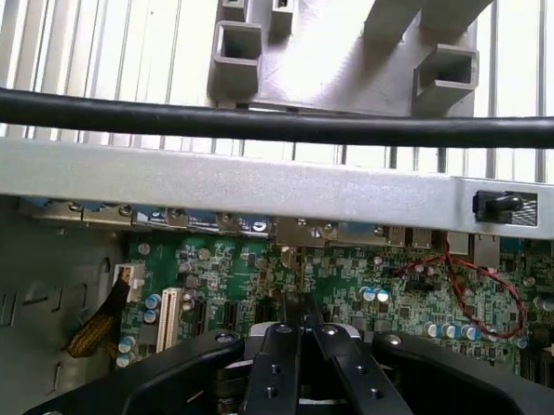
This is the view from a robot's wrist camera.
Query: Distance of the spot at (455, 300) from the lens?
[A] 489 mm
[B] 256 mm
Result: B
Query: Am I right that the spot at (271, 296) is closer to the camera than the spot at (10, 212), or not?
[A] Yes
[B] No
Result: B
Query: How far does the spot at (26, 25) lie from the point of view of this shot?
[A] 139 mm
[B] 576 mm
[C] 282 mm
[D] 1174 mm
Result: C
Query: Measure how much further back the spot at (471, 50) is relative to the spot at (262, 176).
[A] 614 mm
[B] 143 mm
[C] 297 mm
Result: B
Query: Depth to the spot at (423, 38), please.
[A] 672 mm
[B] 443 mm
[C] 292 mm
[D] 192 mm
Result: C
